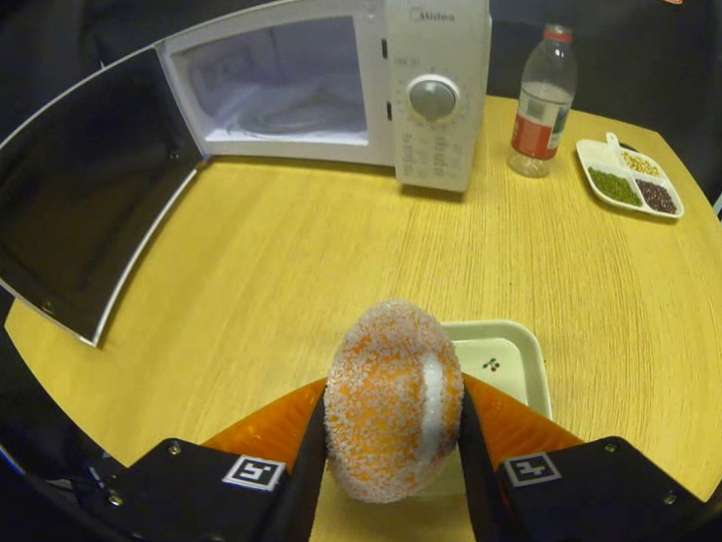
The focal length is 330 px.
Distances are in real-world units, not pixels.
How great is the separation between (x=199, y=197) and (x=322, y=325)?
0.925 feet

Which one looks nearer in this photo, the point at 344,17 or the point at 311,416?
the point at 311,416

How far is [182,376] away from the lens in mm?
247

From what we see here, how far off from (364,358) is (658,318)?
0.979ft

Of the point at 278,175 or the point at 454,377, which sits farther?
the point at 278,175

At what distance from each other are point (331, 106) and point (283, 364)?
371 mm

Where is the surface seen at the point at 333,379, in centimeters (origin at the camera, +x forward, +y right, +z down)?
(12.4, -1.2, 5.1)

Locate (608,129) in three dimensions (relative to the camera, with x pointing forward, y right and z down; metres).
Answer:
(0.385, 0.438, -0.282)

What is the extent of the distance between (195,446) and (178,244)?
0.333 metres

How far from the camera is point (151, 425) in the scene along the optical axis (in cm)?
21.9

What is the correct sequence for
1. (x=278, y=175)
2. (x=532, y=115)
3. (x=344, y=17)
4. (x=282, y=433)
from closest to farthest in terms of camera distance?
1. (x=282, y=433)
2. (x=344, y=17)
3. (x=532, y=115)
4. (x=278, y=175)

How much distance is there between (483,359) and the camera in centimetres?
22.8

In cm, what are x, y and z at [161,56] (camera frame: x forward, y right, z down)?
(25.5, -27.1, -30.1)

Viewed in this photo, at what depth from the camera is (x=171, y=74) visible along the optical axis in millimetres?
287

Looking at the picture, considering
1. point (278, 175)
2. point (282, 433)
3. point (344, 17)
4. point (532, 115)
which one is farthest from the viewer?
point (278, 175)

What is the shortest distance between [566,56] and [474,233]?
0.245 metres

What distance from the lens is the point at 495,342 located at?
0.235 m

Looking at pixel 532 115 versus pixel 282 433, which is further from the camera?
pixel 532 115

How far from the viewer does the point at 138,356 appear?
0.859 feet

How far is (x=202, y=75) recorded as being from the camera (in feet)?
1.100

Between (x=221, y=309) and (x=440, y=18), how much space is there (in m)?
0.341

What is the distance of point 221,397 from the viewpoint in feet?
0.769

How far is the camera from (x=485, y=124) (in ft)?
1.377
